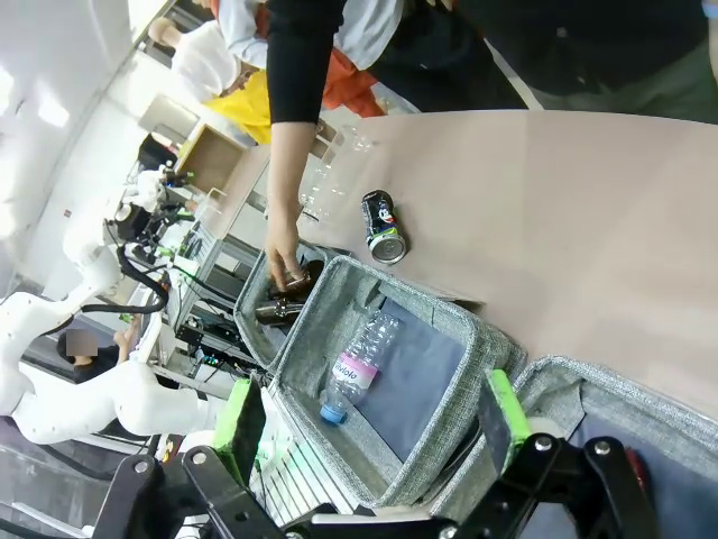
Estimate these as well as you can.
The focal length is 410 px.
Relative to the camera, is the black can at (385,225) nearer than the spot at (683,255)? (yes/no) No
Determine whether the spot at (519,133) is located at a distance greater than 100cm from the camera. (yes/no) No
